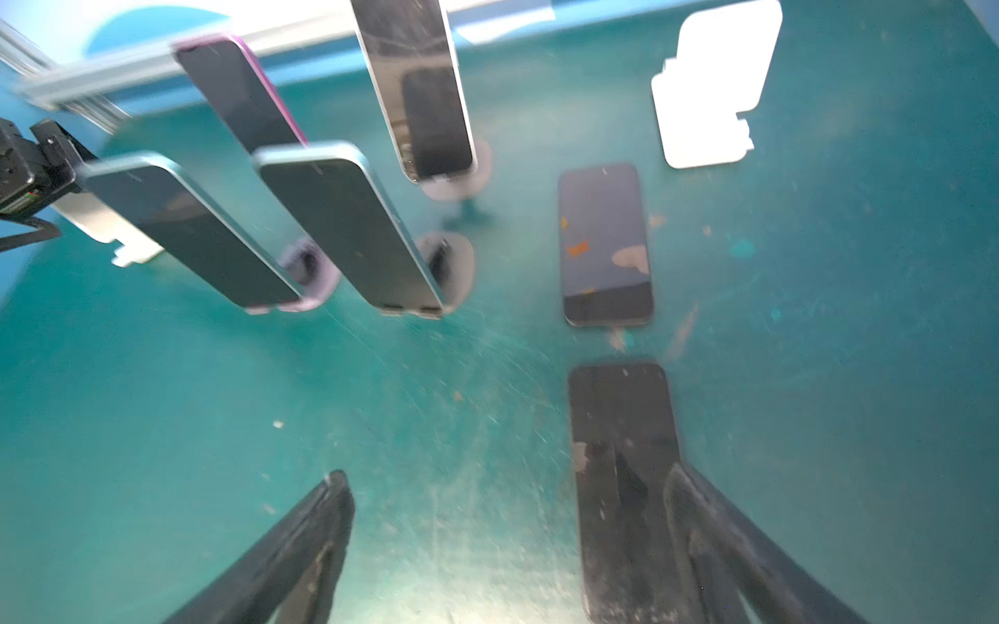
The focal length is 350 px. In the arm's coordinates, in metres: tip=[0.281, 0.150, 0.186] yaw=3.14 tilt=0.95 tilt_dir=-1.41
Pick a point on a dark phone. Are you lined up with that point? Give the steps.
Dark phone: at (220, 63)
Going straight down, the gripper lands at: (554, 480)
Error right in the image ≈ -0.240 m
Error up in the image ≈ 0.291 m
Image right, in the arm's axes = (cos(yaw), sin(yaw)) = (cos(3.14), sin(3.14)) = (-1.000, 0.002)
Image up, in the arm's axes = (-sin(yaw), cos(yaw)) = (-0.002, -1.000)
Move = error right * image right + error up * image up = -0.240 * (-1.000, 0.002) + 0.291 * (-0.002, -1.000) = (0.239, -0.291) m
New position = tip + move = (0.281, 0.150) + (0.239, -0.291) = (0.520, -0.141) m
Distance to move = sqrt(0.239^2 + (-0.291)^2) = 0.377 m
Lined up (within 0.02 m)? 0.377 >= 0.02, so no
